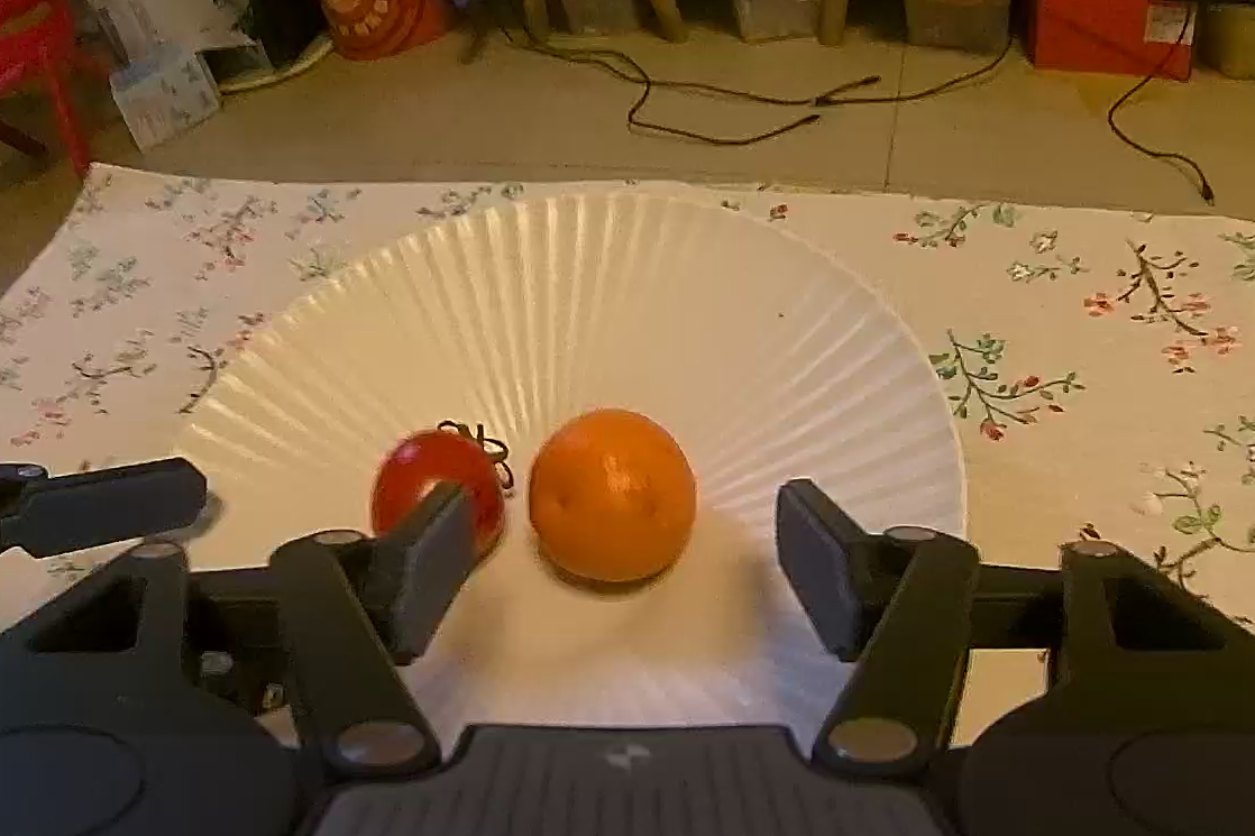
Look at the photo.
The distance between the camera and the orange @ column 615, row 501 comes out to 18cm.
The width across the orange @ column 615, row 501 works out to 4cm.
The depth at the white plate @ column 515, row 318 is 26cm.
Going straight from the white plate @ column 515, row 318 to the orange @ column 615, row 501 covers 9cm.
